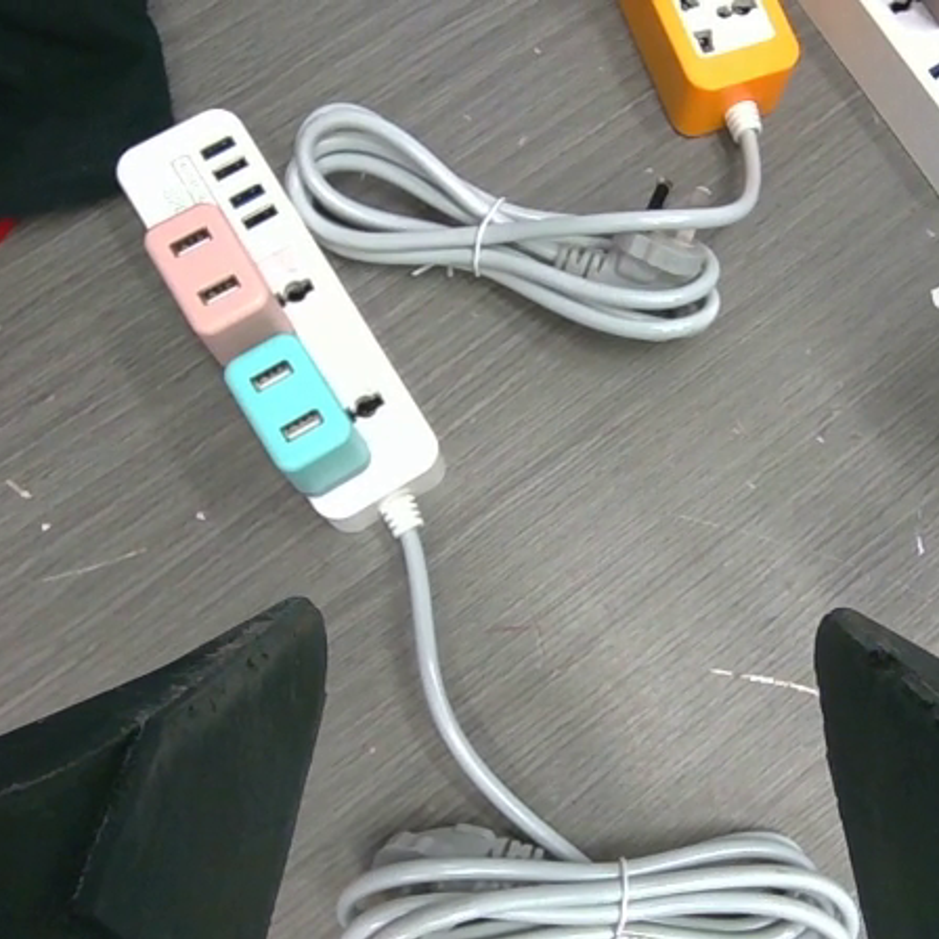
**If each half of the frame held a separate inventory, which half's inventory, left or right, would contain the white adapter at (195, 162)?**
Left.

**To centre the white adapter in view, should the wrist camera pan right or left?**
Left.

